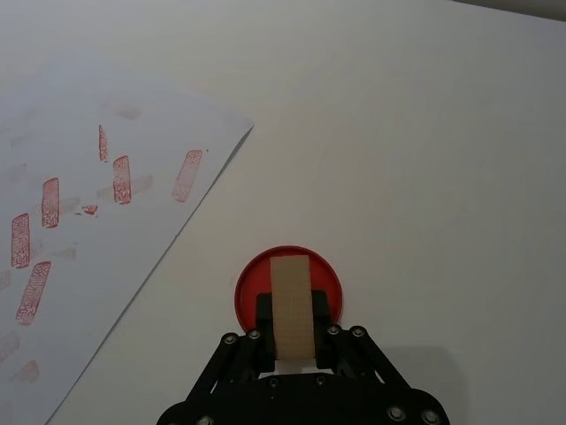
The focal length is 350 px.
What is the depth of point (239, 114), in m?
0.274
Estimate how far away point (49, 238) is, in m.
0.246
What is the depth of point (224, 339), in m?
0.144
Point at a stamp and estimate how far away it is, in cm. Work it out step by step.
Position in the image: (291, 305)
Opposite edges: (273, 311), (312, 309)
Apparent size = sqrt((312 - 273)^2 + (311 - 309)^2) = 39 px
True size ≈ 1.7 cm
Depth = focal length * true size / apparent size = 350 * 1.7 / 39 = 15.3 cm
